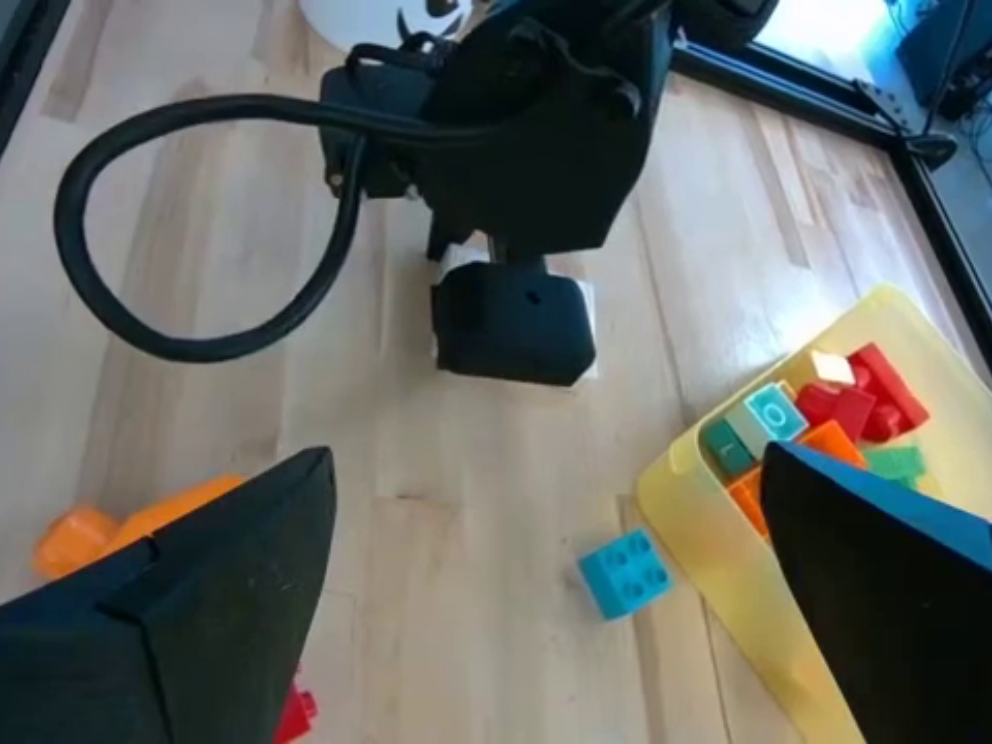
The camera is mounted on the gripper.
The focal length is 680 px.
1. How far sideways must you move the gripper to be aligned with the teal block at (767, 422)?
5.4 inches to the right
2. What's the range from the camera to the teal block at (767, 422)?
14.7 inches
